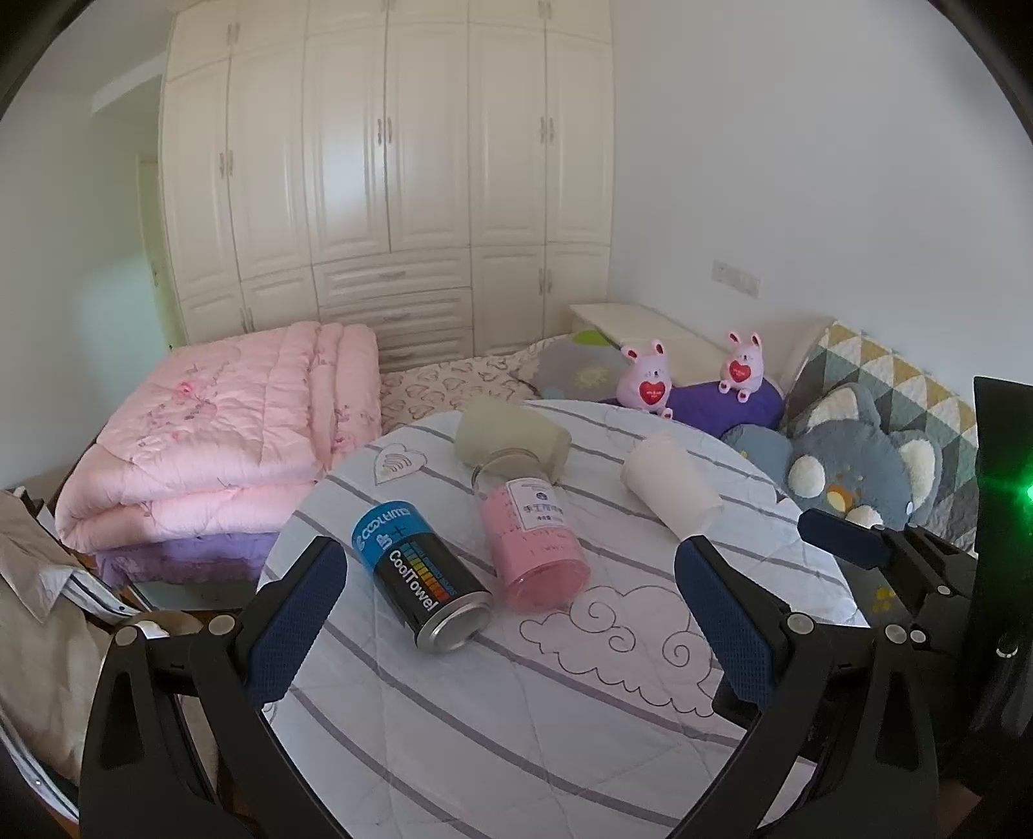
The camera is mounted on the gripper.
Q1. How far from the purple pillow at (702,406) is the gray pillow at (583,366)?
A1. 53.0 centimeters

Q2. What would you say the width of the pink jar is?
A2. 5.9 centimeters

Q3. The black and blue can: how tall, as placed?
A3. 5.8 centimeters

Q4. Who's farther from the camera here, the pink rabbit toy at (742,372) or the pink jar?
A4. the pink rabbit toy

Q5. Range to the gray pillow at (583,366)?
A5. 129.8 centimeters

